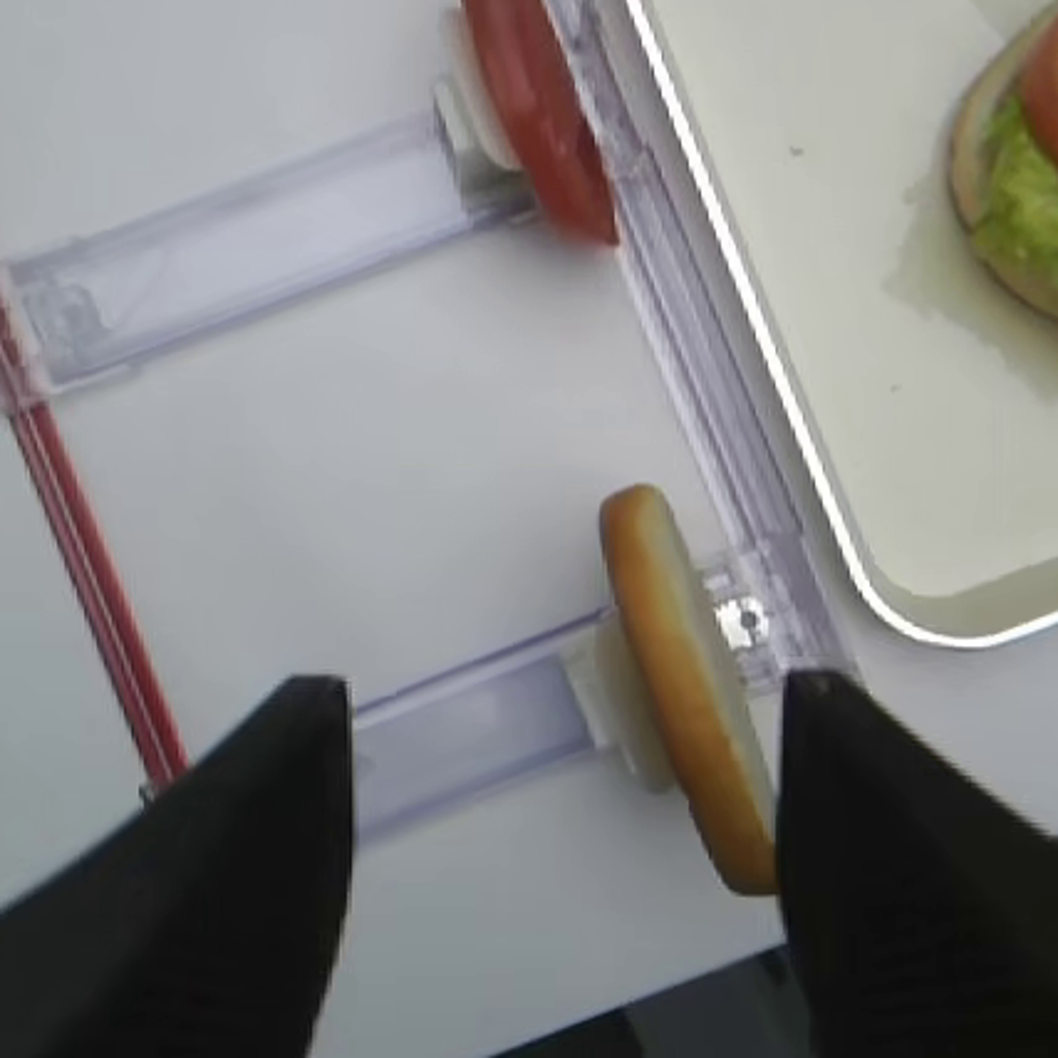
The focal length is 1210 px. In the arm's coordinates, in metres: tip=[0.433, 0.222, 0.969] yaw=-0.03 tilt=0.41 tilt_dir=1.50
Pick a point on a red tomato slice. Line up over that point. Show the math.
Red tomato slice: pixel (519, 55)
Going straight down, the gripper lands at: (543, 608)
Offset right in the picture ~ -0.006 m
Offset up in the picture ~ 0.122 m
Picture right, in the arm's axes = (cos(yaw), sin(yaw)) = (cos(-0.03), sin(-0.03)) = (1.000, -0.030)
Picture up, in the arm's axes = (-sin(yaw), cos(yaw)) = (0.030, 1.000)
Move = offset right * picture right + offset up * picture up = -0.006 * (1.000, -0.030) + 0.122 * (0.030, 1.000) = (-0.002, 0.122) m
Goal = tip + move = (0.433, 0.222) + (-0.002, 0.122) = (0.431, 0.344) m
Length of the move = sqrt((-0.002)**2 + 0.122**2) = 0.122 m
Lined up already (within 0.02 m)? 0.122 >= 0.02, so no
